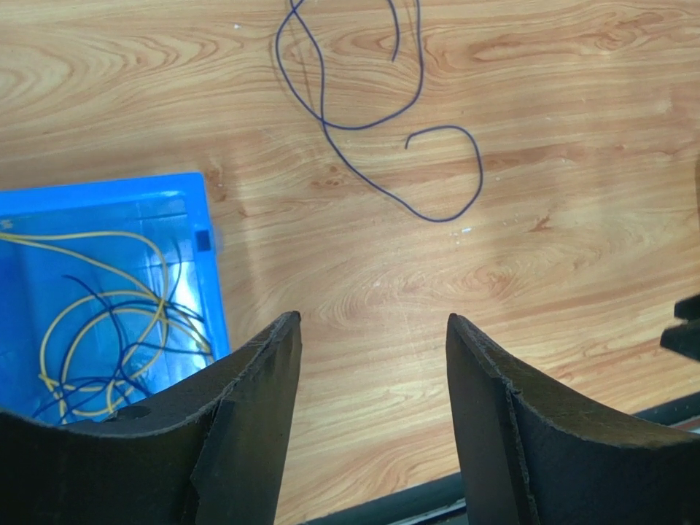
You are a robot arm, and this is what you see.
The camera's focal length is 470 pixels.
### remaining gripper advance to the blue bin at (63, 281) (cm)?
12.1

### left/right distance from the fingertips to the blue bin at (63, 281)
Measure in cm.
22.1 left

